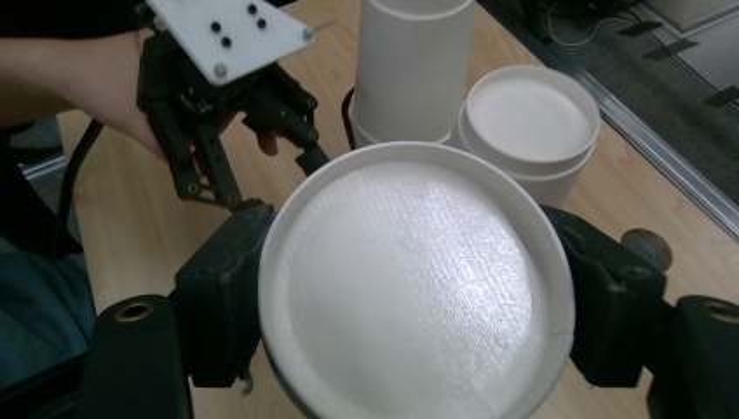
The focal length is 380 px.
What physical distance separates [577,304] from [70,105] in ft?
1.093

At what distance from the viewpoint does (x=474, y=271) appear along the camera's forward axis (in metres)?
0.080

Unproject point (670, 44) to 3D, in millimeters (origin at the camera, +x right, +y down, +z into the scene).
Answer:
(1210, -660, 1510)

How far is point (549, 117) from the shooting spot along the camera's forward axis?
269mm

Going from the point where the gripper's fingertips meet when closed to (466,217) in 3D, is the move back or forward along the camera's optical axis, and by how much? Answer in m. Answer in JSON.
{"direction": "back", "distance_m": 0.028}

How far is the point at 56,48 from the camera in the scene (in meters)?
0.242

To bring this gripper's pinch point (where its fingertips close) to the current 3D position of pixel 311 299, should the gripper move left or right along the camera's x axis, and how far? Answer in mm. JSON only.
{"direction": "left", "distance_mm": 21}

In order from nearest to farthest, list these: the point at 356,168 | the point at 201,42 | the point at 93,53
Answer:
1. the point at 356,168
2. the point at 201,42
3. the point at 93,53

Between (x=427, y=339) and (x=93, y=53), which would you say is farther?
(x=93, y=53)

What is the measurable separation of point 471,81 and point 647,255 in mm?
286

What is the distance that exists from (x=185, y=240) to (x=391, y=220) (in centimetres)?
38.1

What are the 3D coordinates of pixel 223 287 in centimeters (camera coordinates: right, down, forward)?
(-2.5, 1.4, 6.6)

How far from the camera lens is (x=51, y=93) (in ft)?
0.831

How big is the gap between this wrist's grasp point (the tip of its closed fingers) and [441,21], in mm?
155

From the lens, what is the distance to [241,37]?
17.8 cm

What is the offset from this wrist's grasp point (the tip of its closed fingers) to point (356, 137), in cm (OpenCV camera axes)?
(-1.9, -6.5, 19.5)

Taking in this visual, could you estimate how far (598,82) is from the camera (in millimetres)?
1414

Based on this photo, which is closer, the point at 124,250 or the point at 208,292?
the point at 208,292

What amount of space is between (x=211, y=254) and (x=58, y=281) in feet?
1.433

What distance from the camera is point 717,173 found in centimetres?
123.5

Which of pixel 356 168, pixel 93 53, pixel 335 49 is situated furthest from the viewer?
pixel 335 49

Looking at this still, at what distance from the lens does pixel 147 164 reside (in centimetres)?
45.1

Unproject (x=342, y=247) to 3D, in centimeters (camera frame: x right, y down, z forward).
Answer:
(-0.6, 0.8, 8.2)

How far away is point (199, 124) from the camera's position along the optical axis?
0.216 m

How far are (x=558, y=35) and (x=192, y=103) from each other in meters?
1.719

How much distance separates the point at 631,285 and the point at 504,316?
0.023 meters

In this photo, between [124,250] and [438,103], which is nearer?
[438,103]
